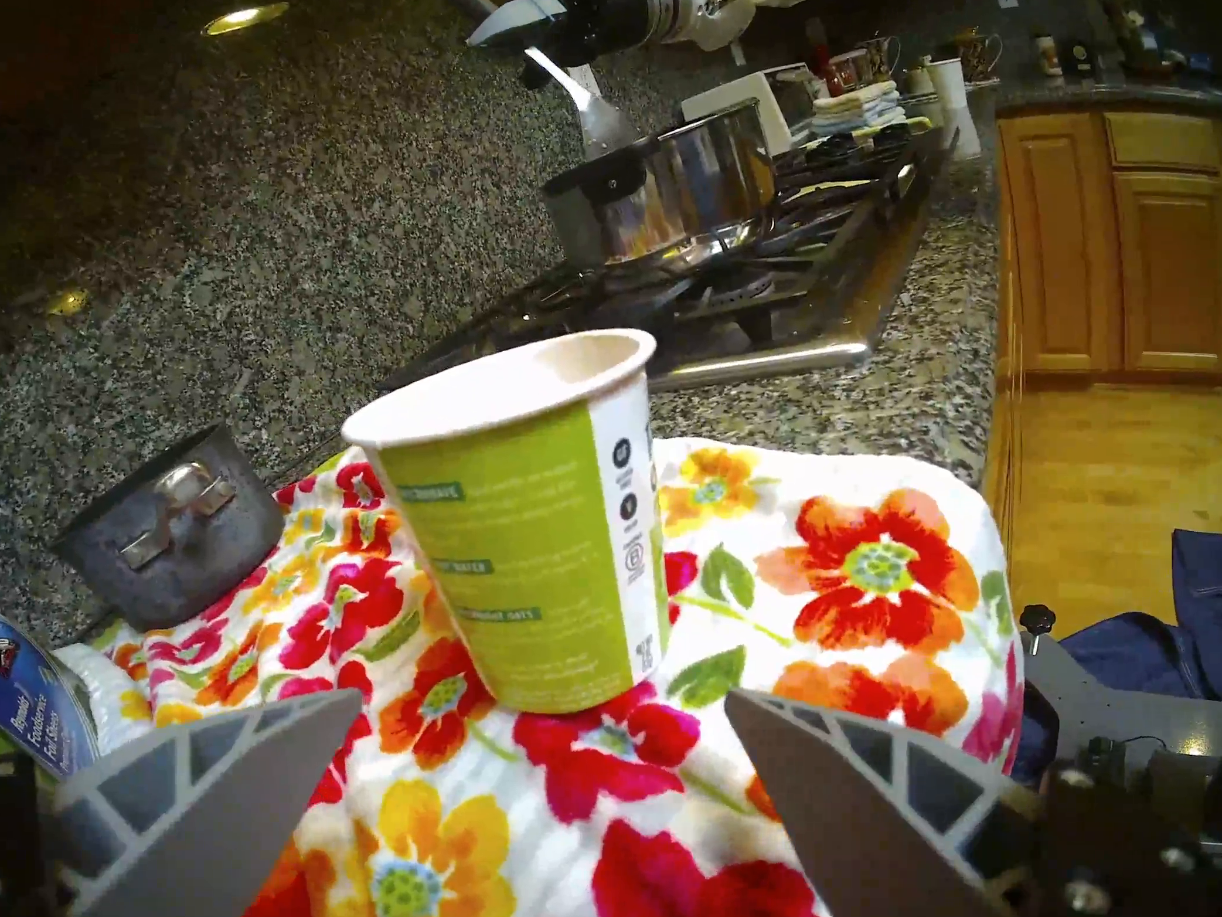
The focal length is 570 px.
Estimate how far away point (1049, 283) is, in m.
1.277
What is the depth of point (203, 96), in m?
0.508
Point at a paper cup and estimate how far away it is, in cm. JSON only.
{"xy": [513, 457], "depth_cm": 12.3}
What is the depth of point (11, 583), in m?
0.443
